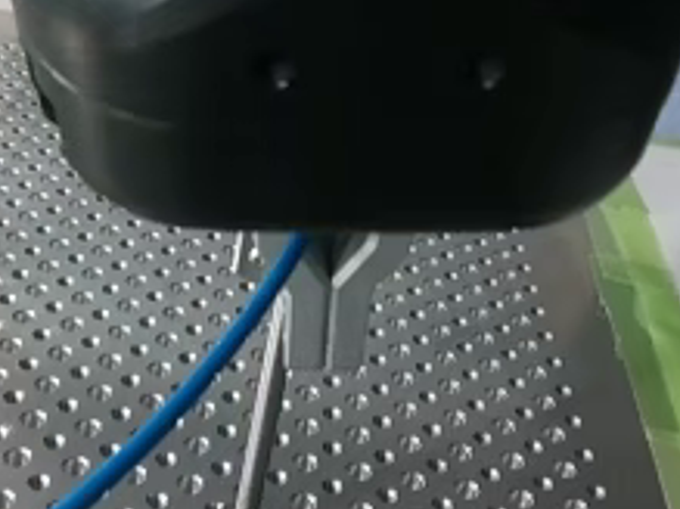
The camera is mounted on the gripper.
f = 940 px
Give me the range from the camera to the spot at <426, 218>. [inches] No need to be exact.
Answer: ~4 in.
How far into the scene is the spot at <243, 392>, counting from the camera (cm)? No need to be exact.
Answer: ~37 cm.
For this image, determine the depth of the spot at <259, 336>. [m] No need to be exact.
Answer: ~0.40 m.
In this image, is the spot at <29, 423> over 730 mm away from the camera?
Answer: No.
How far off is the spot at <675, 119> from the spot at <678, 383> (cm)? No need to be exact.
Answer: ~37 cm.
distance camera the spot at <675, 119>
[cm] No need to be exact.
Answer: ~76 cm.
